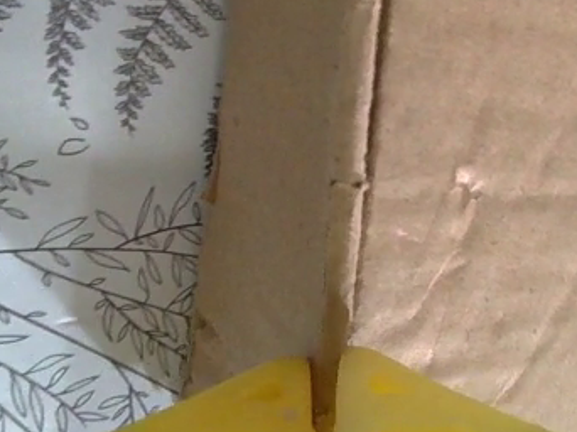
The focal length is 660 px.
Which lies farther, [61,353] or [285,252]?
[61,353]

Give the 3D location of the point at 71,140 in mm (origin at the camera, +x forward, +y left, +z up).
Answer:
(119, 39, 14)

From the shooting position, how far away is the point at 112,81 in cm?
11.9

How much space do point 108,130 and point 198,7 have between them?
29 millimetres

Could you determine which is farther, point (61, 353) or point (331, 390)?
point (61, 353)

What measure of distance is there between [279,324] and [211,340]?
26mm

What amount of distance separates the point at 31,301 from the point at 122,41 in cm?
5.0

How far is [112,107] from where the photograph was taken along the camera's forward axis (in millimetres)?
120

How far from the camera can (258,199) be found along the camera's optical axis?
0.375 feet

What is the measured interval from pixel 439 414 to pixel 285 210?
44 mm

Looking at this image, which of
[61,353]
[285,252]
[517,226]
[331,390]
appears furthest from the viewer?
[517,226]

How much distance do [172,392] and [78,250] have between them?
0.037 metres

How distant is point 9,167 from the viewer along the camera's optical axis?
4.56 inches

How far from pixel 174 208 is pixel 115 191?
0.040 feet

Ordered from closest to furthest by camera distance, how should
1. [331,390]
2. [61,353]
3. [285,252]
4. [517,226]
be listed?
1. [331,390]
2. [285,252]
3. [61,353]
4. [517,226]

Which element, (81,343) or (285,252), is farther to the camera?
(81,343)

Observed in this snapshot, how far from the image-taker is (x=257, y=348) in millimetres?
116

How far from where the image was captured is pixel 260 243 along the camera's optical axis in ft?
0.374

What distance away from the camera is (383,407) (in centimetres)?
7.7

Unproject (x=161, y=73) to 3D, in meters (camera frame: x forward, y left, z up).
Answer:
(0.123, 0.024, 0.027)

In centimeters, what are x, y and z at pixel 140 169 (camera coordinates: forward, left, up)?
(12.6, 2.8, 0.9)

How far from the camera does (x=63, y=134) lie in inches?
4.64

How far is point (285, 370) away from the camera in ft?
0.287
